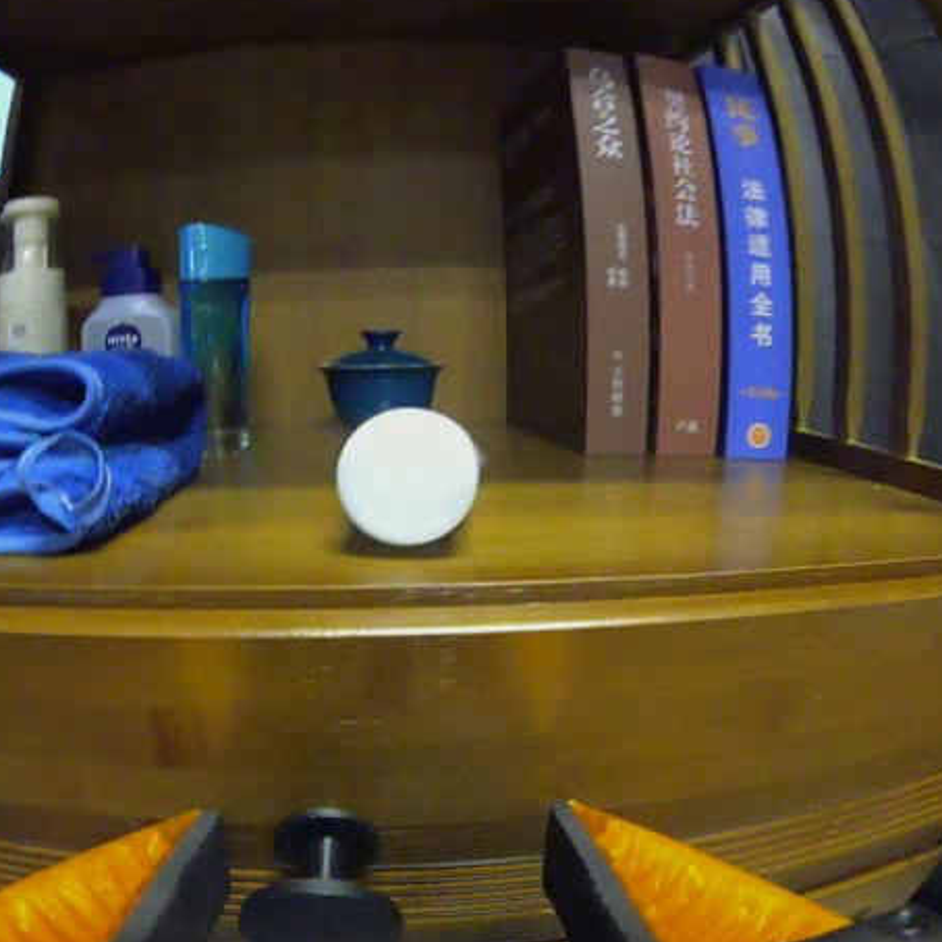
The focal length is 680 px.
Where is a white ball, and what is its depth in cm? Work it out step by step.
Location: (405, 461)
Opposite edges: (337, 476), (478, 476)
Apparent size = 478 - 337 = 141 px
Actual size ≈ 3.6 cm
Distance from the camera = focal length * actual size / apparent size = 680 * 3.6 / 141 = 17.4 cm
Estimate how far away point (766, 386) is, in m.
0.311
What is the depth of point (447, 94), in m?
0.397
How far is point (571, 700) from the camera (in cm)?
14.0
